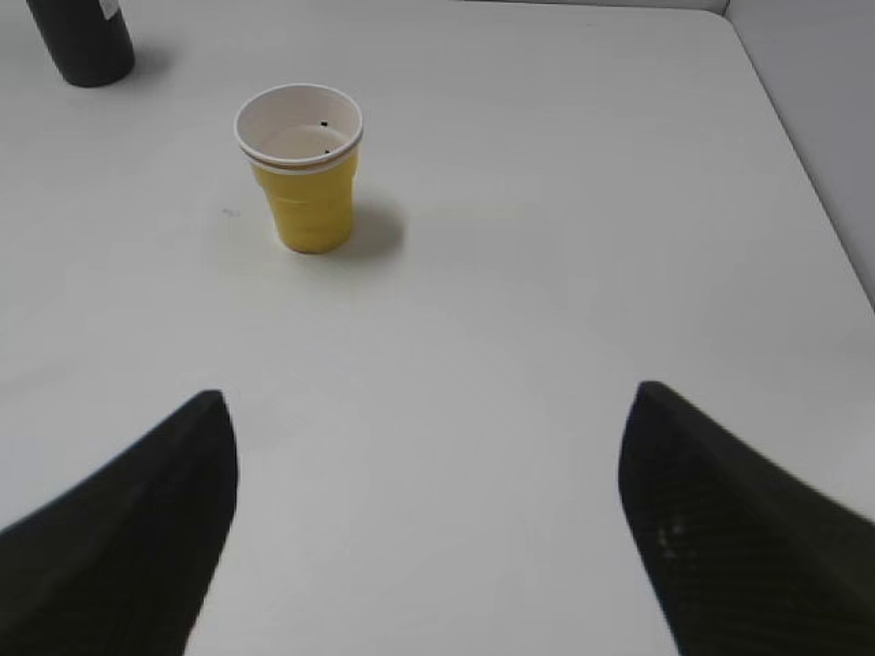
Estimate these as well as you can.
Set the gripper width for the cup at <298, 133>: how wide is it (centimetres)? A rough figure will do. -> It's about 6 centimetres across.
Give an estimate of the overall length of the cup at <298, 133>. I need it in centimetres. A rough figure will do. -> Looks like 10 centimetres.
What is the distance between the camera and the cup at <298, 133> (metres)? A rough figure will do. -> 0.41 metres, roughly.
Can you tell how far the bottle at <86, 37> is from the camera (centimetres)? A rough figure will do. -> 48 centimetres, roughly.
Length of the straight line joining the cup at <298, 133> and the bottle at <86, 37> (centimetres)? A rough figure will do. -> About 20 centimetres.
